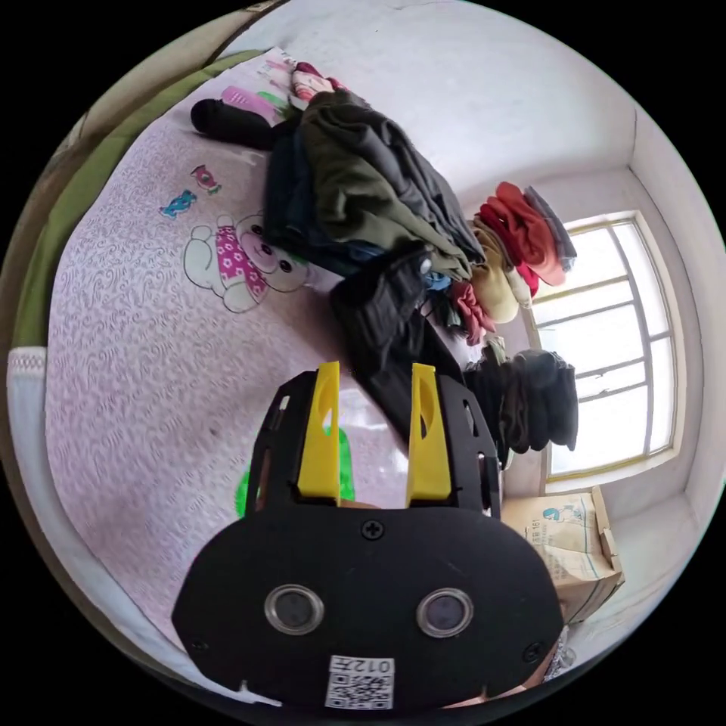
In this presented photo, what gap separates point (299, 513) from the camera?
49 millimetres

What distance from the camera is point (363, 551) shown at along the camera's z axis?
0.041 m

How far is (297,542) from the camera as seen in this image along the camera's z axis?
4.2cm

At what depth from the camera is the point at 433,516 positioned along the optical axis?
0.159 ft
